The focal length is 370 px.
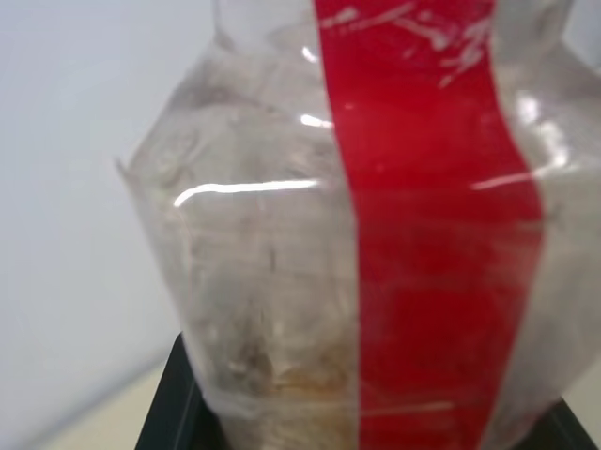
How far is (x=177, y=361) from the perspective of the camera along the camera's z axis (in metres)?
0.08

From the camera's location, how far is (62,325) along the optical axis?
0.48 m

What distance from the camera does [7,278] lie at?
0.44m

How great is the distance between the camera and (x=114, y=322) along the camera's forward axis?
49.9 centimetres

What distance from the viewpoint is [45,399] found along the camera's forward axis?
49.5cm

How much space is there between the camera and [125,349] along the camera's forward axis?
1.686 feet

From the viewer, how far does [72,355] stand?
0.49 meters
